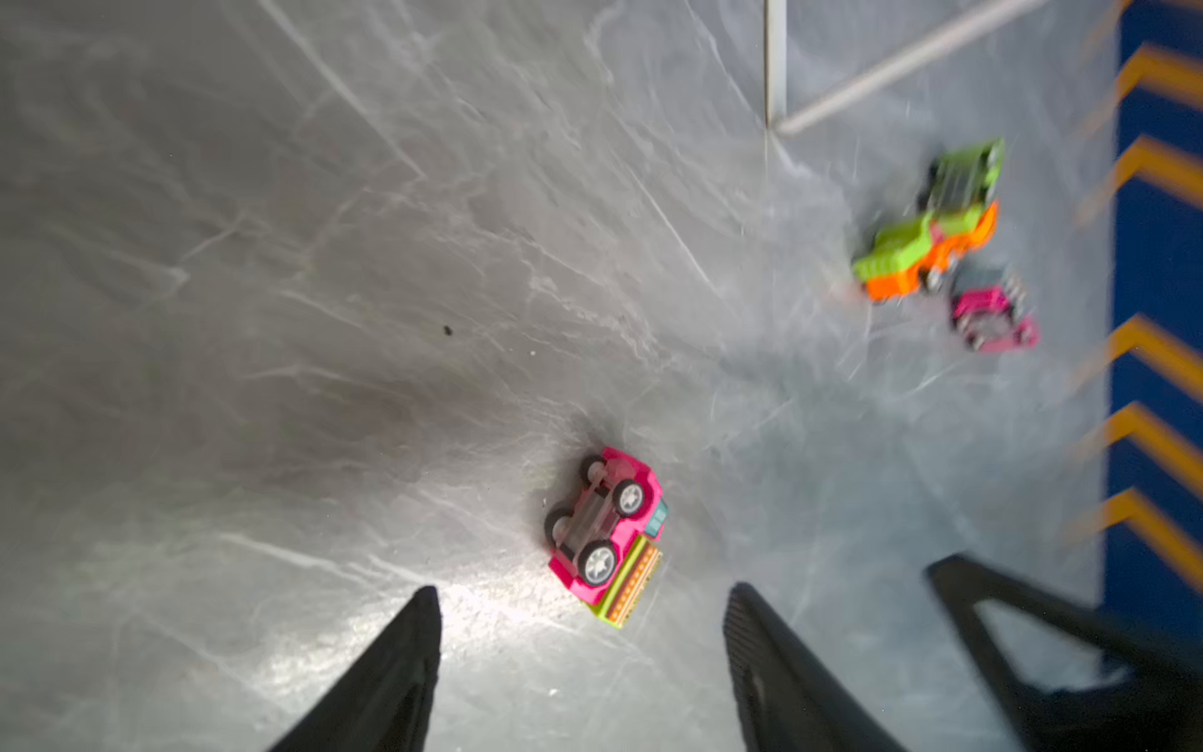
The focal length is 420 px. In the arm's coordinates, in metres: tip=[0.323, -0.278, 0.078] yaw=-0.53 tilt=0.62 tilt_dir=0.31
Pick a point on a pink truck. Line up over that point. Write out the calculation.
Pink truck: pixel (605, 533)
Where the gripper would land: (504, 516)
Offset right in the image ≈ 0.027 m
Offset up in the image ≈ -0.001 m
Image right, in the arm's axes = (cos(yaw), sin(yaw)) = (cos(-0.53), sin(-0.53)) = (0.863, -0.506)
Image up, in the arm's axes = (-sin(yaw), cos(yaw)) = (0.506, 0.863)
Move = offset right * image right + offset up * image up = 0.027 * (0.863, -0.506) + (-0.001) * (0.506, 0.863) = (0.023, -0.015) m
New position = tip + move = (0.323, -0.278) + (0.023, -0.015) = (0.346, -0.293) m
Distance to move = sqrt(0.023^2 + (-0.015)^2) = 0.027 m
Lined up to begin with (within 0.02 m)? 0.027 >= 0.02, so no
